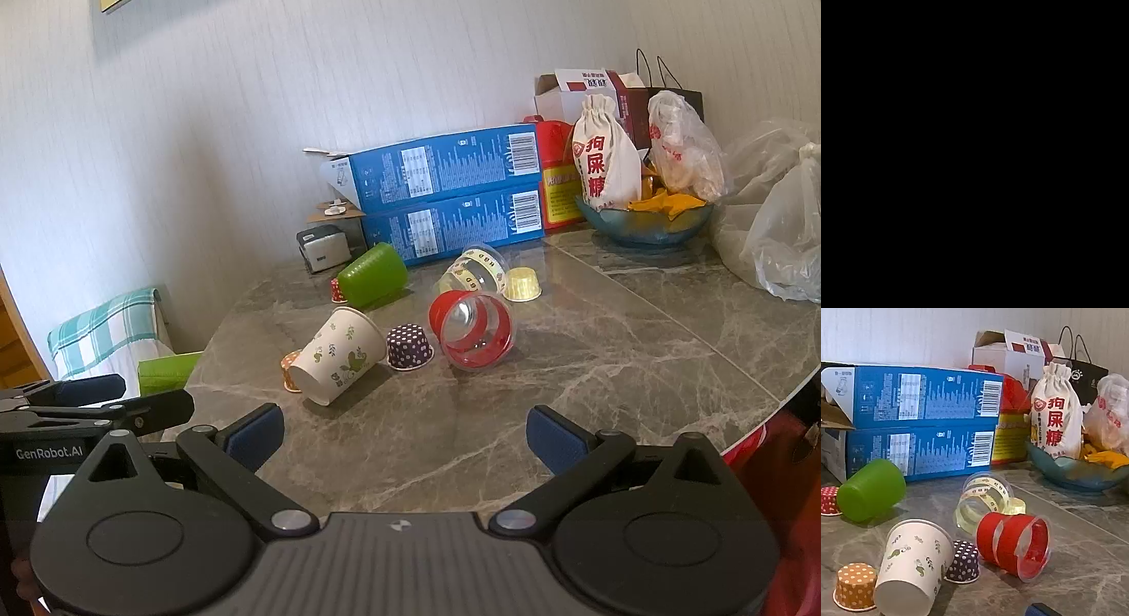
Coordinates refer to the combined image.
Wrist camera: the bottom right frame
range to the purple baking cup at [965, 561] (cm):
38
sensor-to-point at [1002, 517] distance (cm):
41
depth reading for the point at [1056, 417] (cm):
70
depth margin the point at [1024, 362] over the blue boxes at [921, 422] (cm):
33
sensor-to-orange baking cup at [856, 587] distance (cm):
30
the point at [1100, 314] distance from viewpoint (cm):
110
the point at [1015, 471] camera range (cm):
80
